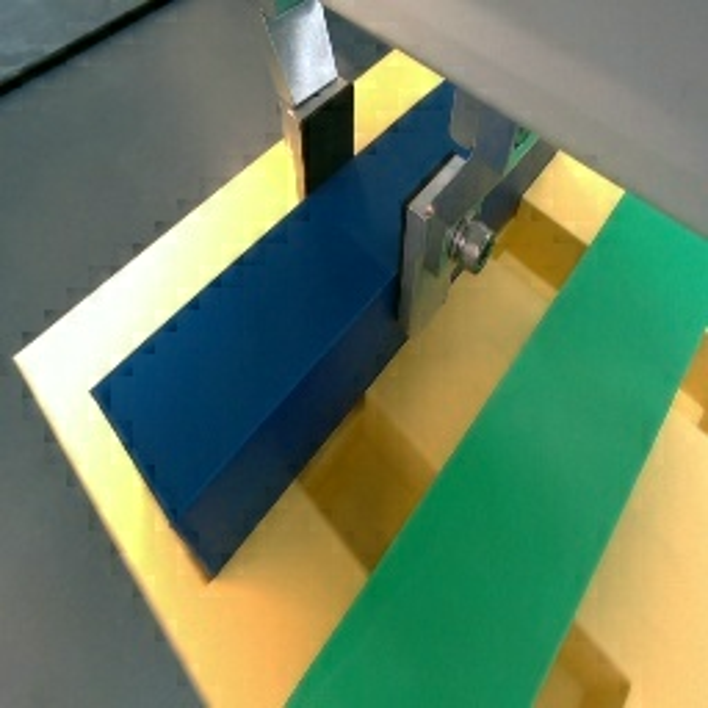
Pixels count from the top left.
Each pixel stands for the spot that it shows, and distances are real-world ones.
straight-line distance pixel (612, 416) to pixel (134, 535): 13.7 centimetres
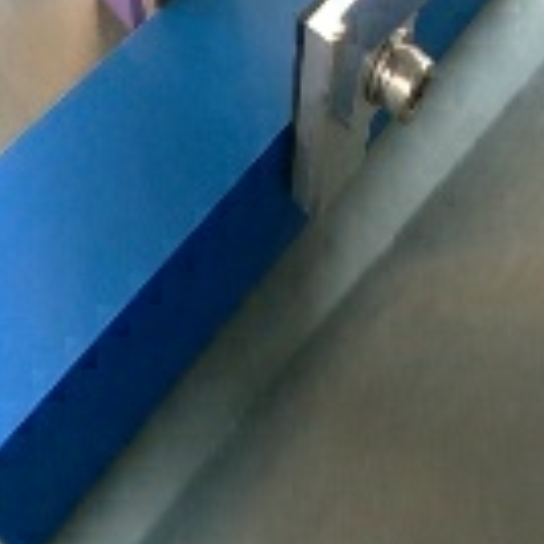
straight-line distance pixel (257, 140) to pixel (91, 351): 4.3 centimetres
